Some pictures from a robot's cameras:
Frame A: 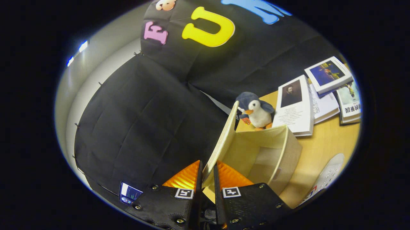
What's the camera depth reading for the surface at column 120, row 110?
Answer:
That's 78.2 cm.
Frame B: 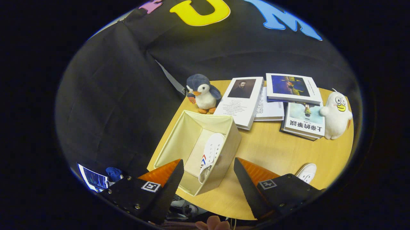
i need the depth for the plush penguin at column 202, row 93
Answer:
About 43.6 cm from the camera.
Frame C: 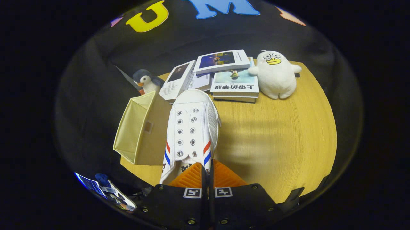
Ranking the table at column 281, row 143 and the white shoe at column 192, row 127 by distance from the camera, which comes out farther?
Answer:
That's the table.
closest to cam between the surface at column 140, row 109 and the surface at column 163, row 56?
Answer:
I'd say the surface at column 140, row 109.
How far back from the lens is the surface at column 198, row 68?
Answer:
The depth is 41.0 cm.
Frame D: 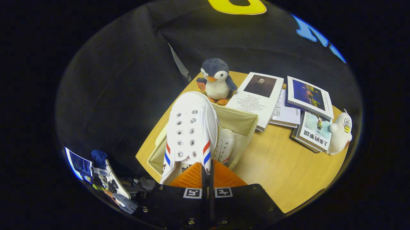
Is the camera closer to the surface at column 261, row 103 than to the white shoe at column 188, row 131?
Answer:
No.
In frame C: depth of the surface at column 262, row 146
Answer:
28.7 cm or so.
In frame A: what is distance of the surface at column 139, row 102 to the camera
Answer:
Somewhere near 86.5 cm.
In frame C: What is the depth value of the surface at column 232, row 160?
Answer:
It's about 29.9 cm away.
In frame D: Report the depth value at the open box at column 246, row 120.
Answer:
It's 24.5 cm away.
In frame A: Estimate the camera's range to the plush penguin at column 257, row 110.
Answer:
It's about 39.9 cm away.
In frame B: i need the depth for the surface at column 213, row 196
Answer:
About 29.8 cm from the camera.
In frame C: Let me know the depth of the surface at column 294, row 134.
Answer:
The depth is 26.1 cm.
